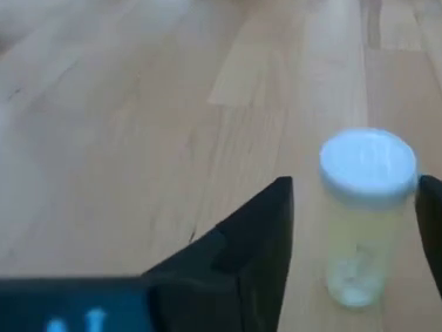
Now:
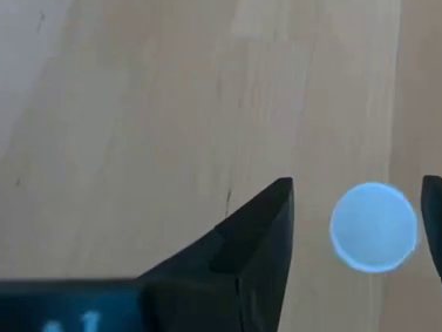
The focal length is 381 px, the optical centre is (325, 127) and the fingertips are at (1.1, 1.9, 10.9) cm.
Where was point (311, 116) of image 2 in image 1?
[286, 163]
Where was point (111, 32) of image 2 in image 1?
[86, 102]
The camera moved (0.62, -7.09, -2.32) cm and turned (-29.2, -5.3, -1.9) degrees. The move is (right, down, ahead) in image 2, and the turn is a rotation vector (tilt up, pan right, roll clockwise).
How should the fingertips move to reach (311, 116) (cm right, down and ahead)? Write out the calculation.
Match in image 1: (286, 163)
Lens distortion: small
Corrected for the turn = (286, 163) rotated by (29.2, 5.3, 1.9) degrees = (323, -42)
Disparity in y = -42 - 116 = -158 px
Pixels from centre = -42 - 127 = -169 px
Depth = (focal length × move down - pixels from centre × move ahead) / disparity = (381 × (-7.09) - (-169) × (-2.32)) / (-158) = (-2701.29 - 392.08) / (-158) = -3093.37 / (-158) = 19.6 cm
Right of the camera = (x - centre x) × depth / focal length = (311 - 325) × 19.6 / 381 = -0.7 cm
Down from the camera = (y - centre y) × depth / focal length = (116 - 127) × 19.6 / 381 = -0.6 cm
Offset = (right, down, depth) - fingertips = (-0.7, -0.6, 19.6) - (1.1, 1.9, 10.9) = (-1.8, -2.5, 8.7) cm
Is that point where the fingertips would close? no
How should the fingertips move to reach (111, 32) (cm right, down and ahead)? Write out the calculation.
Match in image 1: (86, 102)
Lens distortion: small
Corrected for the turn = (86, 102) rotated by (29.2, 5.3, 1.9) degrees = (99, -121)
Disparity in y = -121 - 32 = -153 px
Pixels from centre = -121 - 127 = -248 px
Depth = (focal length × move down - pixels from centre × move ahead) / disparity = (381 × (-7.09) - (-248) × (-2.32)) / (-153) = (-2701.29 - 575.36) / (-153) = -3276.65 / (-153) = 21.4 cm
Right of the camera ≈ -12.2 cm
Down from the camera ≈ -5.4 cm
Offset = (right, down, depth) - fingertips = (-12.2, -5.4, 21.4) - (1.1, 1.9, 10.9) = (-13.3, -7.3, 10.5) cm
Is that point where the fingertips would close? no
